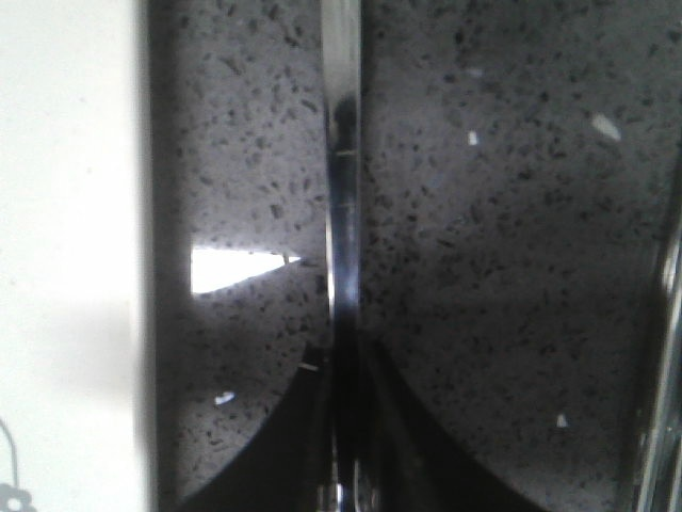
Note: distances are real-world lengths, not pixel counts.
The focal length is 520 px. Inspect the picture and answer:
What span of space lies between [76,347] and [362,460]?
0.081m

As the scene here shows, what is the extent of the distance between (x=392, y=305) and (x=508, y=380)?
0.033m

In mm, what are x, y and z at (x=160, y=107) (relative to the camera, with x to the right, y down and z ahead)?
(-40, -31, 118)

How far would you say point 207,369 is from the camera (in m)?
0.128

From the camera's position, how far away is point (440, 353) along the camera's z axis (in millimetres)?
125

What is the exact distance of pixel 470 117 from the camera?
0.116m

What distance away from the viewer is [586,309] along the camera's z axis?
4.80 inches

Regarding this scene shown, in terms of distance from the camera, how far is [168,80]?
11.7 centimetres

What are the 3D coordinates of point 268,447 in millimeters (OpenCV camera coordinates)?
(-10, 29, 76)

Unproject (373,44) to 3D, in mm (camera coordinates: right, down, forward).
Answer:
(8, -43, 114)

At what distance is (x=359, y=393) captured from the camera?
0.323ft

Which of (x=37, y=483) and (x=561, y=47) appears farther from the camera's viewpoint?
(x=37, y=483)

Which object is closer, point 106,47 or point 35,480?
point 106,47

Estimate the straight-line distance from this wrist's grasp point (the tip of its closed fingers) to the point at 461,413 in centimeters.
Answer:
3.1

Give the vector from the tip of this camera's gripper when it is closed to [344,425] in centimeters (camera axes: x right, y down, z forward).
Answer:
(-0.2, 0.1, -2.0)

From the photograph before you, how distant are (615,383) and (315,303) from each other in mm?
73

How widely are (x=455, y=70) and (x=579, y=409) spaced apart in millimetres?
84

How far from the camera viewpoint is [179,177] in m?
0.121

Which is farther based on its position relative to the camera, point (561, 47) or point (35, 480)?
point (35, 480)

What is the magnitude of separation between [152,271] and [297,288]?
0.112 ft

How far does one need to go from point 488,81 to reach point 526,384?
0.071 meters

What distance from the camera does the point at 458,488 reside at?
6.5 cm

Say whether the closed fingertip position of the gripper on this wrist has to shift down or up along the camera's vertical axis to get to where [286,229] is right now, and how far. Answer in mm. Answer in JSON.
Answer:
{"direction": "up", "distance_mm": 35}

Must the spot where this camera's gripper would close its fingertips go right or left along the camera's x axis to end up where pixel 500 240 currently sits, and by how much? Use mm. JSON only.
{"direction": "right", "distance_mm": 34}

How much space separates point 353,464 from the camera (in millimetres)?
103
